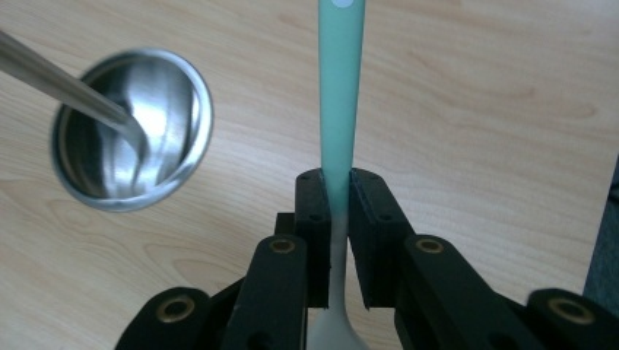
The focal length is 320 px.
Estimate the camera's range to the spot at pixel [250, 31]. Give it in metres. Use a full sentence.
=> Along the camera's viewing axis, the spot at pixel [250, 31] is 0.280 metres out.
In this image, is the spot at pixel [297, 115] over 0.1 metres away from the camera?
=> yep
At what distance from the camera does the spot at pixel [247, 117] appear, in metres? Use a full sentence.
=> The estimated depth of the spot at pixel [247, 117] from the camera is 0.261 metres.
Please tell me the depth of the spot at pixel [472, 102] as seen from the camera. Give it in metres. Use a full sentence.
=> Relative to the camera, the spot at pixel [472, 102] sits at a depth of 0.242 metres.
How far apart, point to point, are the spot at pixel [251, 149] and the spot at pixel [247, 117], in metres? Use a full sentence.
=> The distance from the spot at pixel [251, 149] to the spot at pixel [247, 117] is 0.028 metres.
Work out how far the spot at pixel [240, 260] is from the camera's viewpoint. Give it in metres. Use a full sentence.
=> The spot at pixel [240, 260] lies at roughly 0.235 metres from the camera.
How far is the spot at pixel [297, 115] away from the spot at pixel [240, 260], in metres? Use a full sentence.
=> From the spot at pixel [297, 115] to the spot at pixel [240, 260] it is 0.120 metres.
